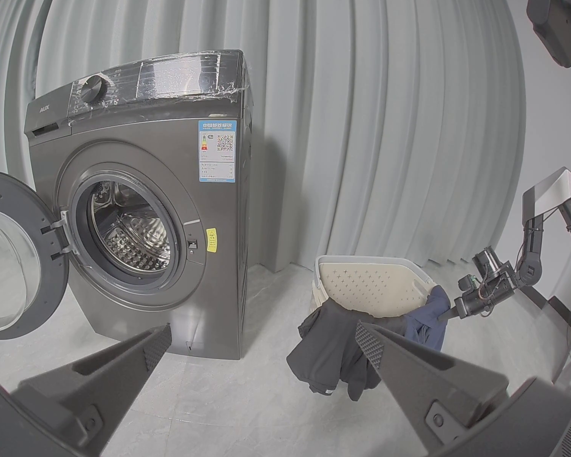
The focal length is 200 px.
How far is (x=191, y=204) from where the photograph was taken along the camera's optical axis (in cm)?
36.1

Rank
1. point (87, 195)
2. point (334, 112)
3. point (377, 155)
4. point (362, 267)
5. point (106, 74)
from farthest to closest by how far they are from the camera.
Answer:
point (377, 155)
point (334, 112)
point (362, 267)
point (87, 195)
point (106, 74)

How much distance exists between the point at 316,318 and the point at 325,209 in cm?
63.8

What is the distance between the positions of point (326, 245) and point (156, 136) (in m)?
0.978

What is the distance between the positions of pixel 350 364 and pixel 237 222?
45.2 cm

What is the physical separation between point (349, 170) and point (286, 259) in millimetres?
597

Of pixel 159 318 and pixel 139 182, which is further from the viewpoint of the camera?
pixel 159 318

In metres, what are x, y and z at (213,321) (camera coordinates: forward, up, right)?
(0.492, -0.260, -0.196)

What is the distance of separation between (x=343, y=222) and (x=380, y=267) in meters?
0.444

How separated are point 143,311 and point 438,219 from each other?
5.318 ft

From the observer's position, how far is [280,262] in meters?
1.108

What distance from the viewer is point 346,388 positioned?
0.545 metres

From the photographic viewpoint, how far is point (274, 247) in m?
1.055

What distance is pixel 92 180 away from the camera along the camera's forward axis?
30.4 cm

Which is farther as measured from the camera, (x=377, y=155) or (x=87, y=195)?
(x=377, y=155)

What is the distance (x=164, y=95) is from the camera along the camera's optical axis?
26.0 centimetres

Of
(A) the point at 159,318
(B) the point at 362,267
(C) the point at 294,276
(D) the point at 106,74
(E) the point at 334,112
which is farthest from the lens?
(C) the point at 294,276

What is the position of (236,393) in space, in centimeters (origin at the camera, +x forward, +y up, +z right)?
(49.4, -52.4, -13.8)

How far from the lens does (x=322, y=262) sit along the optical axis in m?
0.648

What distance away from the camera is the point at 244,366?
59.1 centimetres

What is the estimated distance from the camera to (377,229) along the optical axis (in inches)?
44.11

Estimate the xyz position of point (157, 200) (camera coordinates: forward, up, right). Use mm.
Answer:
(350, 58, -261)

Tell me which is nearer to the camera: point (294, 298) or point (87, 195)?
point (87, 195)
